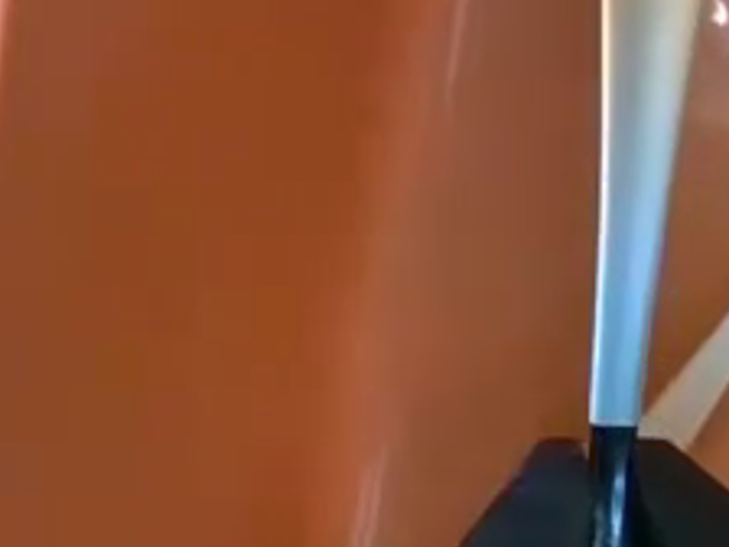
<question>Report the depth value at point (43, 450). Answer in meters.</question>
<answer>0.099</answer>
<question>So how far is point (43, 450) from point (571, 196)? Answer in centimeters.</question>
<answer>7.9</answer>
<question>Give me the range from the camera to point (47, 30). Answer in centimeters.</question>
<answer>9.2</answer>
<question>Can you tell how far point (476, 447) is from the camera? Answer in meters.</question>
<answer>0.151</answer>
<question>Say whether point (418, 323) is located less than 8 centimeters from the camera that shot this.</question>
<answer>no</answer>
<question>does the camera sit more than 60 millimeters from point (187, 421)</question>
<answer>yes</answer>
